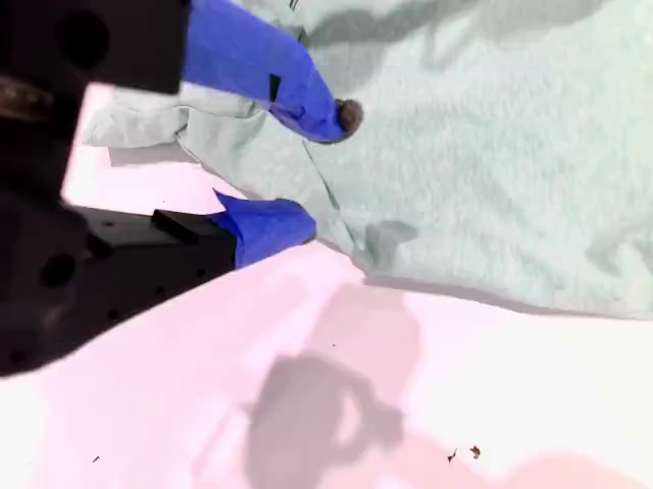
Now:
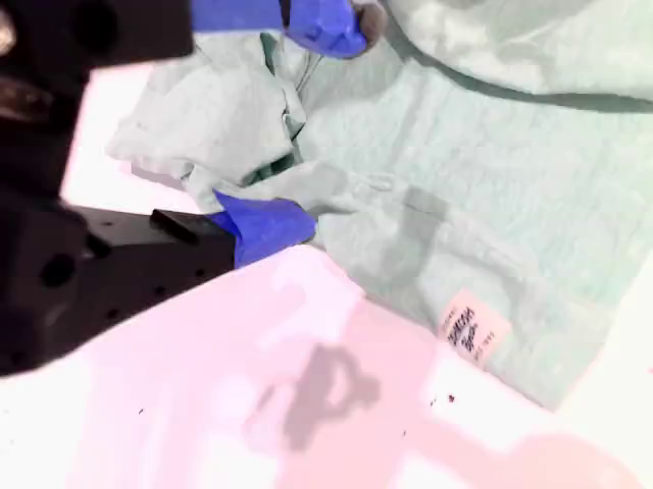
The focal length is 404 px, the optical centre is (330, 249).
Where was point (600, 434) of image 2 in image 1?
out of view
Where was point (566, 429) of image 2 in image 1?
out of view
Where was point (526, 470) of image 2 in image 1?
out of view
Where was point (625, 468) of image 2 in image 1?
out of view
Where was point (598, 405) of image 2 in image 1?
out of view
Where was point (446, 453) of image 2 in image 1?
out of view
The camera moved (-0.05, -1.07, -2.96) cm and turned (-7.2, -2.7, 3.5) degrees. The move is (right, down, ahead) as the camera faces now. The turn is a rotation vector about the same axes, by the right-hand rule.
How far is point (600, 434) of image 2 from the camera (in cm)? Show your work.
Match in image 1: out of view, so can't triangulate
Estimated depth: about 10.8 cm
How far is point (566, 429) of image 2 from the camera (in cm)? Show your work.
Match in image 1: out of view, so can't triangulate
Estimated depth: about 11.3 cm
